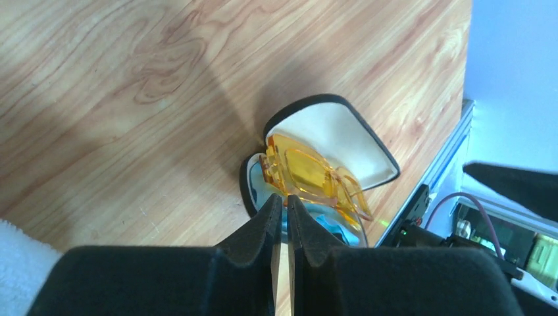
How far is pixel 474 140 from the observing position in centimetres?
62.1

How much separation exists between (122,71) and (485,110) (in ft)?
2.102

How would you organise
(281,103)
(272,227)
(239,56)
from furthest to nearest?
(281,103)
(239,56)
(272,227)

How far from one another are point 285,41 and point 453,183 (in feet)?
1.989

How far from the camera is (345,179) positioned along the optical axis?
0.226 meters

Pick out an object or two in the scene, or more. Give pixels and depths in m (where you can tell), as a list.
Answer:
- open black case (339, 131): 0.207 m
- amber sunglasses (309, 172): 0.195 m
- light-blue cloth (329, 227)

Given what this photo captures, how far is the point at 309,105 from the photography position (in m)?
0.186

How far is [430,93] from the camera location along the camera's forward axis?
37.8cm

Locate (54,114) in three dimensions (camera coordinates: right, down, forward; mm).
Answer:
(-92, -18, 112)

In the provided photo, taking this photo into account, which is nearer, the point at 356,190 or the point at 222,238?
the point at 222,238

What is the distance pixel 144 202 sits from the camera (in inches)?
5.92

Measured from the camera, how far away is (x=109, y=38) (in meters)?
0.117

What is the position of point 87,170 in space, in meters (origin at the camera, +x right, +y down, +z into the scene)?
(-0.089, 0.004, 0.127)

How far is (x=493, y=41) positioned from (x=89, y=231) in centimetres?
58.8

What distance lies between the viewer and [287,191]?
0.175 metres

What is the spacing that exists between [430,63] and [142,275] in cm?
39.8

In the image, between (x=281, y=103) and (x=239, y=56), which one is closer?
(x=239, y=56)

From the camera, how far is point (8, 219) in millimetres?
113
